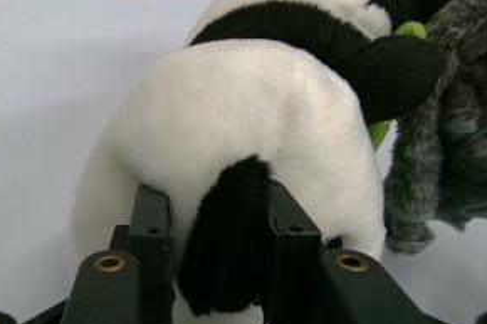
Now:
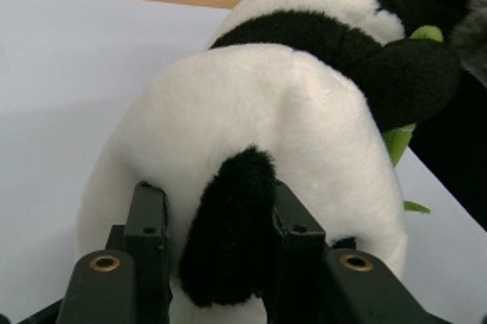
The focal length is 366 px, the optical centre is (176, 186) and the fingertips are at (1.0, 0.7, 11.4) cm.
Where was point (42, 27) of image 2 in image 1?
[13, 22]
